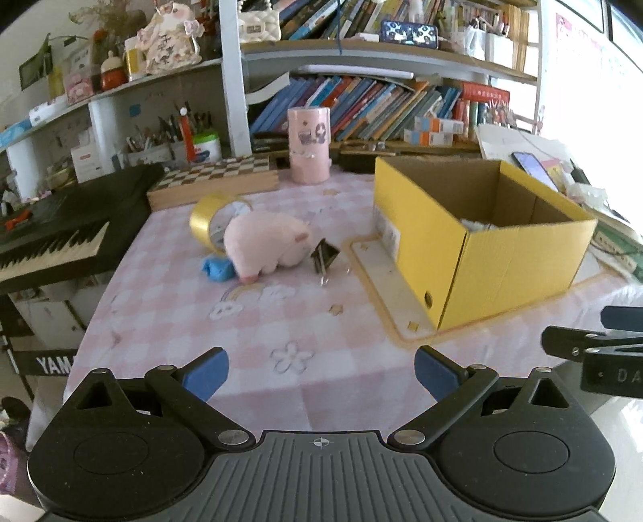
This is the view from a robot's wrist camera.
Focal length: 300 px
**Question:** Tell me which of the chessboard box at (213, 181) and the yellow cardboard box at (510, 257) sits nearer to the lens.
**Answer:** The yellow cardboard box

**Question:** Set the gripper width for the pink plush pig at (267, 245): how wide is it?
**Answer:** 0.074 m

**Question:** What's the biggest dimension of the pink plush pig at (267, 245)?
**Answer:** 0.107 m

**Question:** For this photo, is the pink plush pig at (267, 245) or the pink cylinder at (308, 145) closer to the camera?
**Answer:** The pink plush pig

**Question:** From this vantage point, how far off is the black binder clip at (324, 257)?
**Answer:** 0.355 m

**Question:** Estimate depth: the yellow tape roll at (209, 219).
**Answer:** 0.362 m

